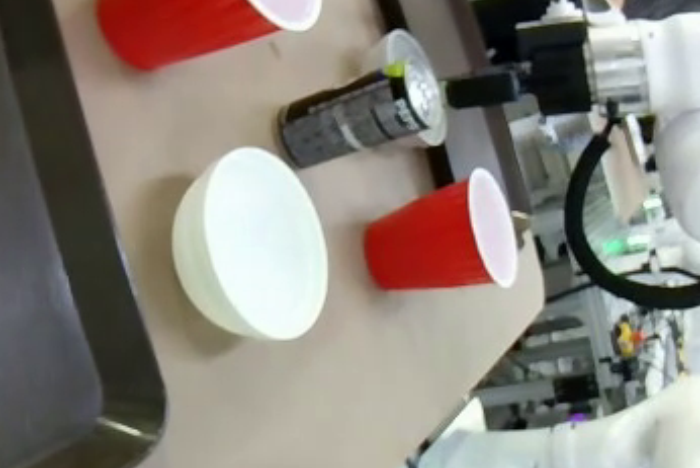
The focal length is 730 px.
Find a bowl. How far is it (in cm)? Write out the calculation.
Location: (251, 260)
Edge pixels: (249, 148), (249, 337)
Size in pixels = 337 − 148 = 189 px
Real size ≈ 11.1 cm
Distance from the camera = focal length × real size ÷ size in pixels = 730 × 11.1 ÷ 189 = 42.9 cm
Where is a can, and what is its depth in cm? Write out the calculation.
Location: (385, 104)
Edge pixels: (348, 83), (368, 147)
Size in pixels = √((368 − 348)² + (147 − 83)²) = 67 px
Real size ≈ 4.6 cm
Distance from the camera = focal length × real size ÷ size in pixels = 730 × 4.6 ÷ 67 = 50.1 cm
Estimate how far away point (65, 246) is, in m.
0.37
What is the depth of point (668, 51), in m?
0.49
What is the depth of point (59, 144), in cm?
36.1
